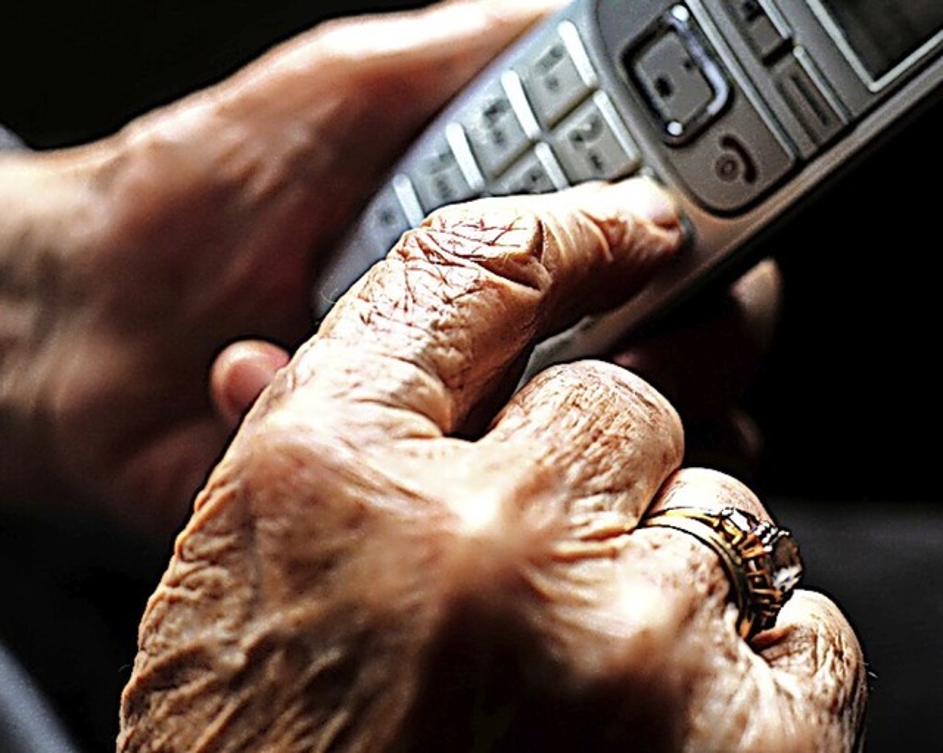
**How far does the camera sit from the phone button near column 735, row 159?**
30.6 centimetres

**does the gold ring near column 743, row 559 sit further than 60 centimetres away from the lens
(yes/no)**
no

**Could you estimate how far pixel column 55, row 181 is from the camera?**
37.6 centimetres

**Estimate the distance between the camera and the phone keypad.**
32.7 centimetres

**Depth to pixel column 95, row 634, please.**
34.6 centimetres

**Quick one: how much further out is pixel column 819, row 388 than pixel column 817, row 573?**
7.7 centimetres

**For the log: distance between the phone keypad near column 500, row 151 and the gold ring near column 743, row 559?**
10.2 centimetres

